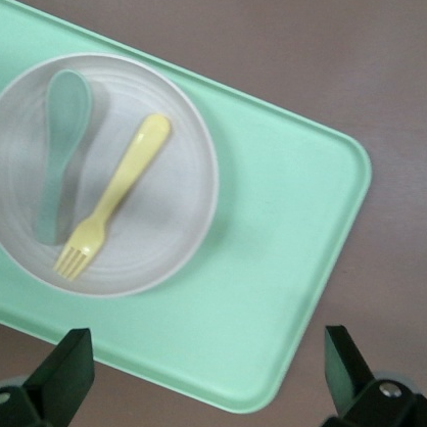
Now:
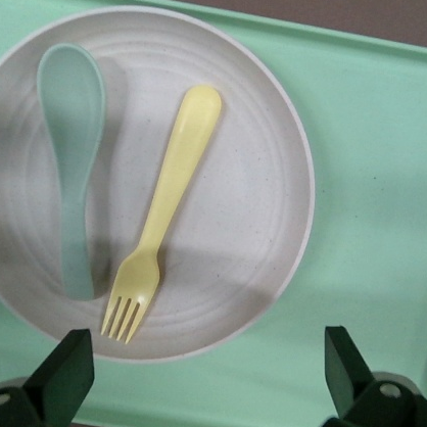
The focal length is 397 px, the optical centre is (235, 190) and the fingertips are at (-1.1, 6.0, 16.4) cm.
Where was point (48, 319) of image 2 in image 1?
[19, 251]
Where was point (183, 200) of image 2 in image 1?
[130, 190]
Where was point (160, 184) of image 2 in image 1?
[117, 175]
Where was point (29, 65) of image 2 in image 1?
[44, 77]
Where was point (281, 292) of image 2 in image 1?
[182, 266]
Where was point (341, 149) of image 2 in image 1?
[247, 178]
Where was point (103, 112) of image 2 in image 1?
[88, 118]
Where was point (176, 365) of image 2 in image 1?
[102, 305]
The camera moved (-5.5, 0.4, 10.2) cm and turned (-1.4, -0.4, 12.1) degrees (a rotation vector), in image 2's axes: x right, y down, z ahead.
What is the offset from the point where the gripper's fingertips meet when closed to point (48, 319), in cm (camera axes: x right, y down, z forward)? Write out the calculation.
In image 1: (19, 251)
Lens distortion: small
With the camera's turn undone = (19, 251) rotated by (1.4, 0.4, -12.1) degrees = (40, 284)
Shift in y = 284 − 319 = -35 px
Pixels from centre = 284 − 190 = 94 px
Depth = (focal length × move down − pixels from centre × move ahead) / shift = (397 × 0.4 − 94 × 10.2) / (-35) = (158.8 − 958.8) / (-35) = -800 / (-35) = 22.9 cm
Right of the camera = (x − centre x) × depth / focal length = (48 − 235) × 22.9 / 397 = -10.8 cm
Down from the camera = (y − centre y) × depth / focal length = (319 − 190) × 22.9 / 397 = 7.4 cm
Offset = (right, down, depth) − fingertips = (-10.8, 7.4, 22.9) − (-1.1, 6.0, 16.4) = (-9.7, 1.4, 6.5) cm
Would closing now pinch that exact spot? no
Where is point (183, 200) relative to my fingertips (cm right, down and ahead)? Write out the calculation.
In image 1: (130, 190)
Lens distortion: small
With the camera's turn undone = (130, 190) rotated by (1.4, 0.4, -12.1) degrees = (134, 202)
Shift in x = 134 − 183 = -49 px
Pixels from centre = 134 − 235 = -101 px
Depth = (focal length × move right − pixels from centre × move ahead) / shift = (397 × (-5.5) − (-101) × 10.2) / (-49) = (-2183.5 − (-1030.2)) / (-49) = -1153.3 / (-49) = 23.5 cm
Right of the camera = (x − centre x) × depth / focal length = (183 − 235) × 23.5 / 397 = -3.1 cm
Down from the camera = (y − centre y) × depth / focal length = (200 − 190) × 23.5 / 397 = 0.6 cm
Offset = (right, down, depth) − fingertips = (-3.1, 0.6, 23.5) − (-1.1, 6.0, 16.4) = (-2.0, -5.4, 7.1) cm
Would closing now pinch that exact spot? no
